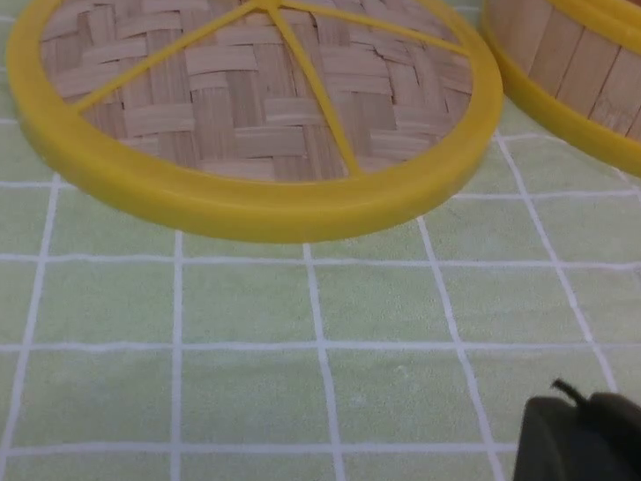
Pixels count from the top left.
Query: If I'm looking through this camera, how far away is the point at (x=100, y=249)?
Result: 28.2cm
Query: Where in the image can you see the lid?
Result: (x=256, y=85)
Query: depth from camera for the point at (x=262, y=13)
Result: 34.8cm
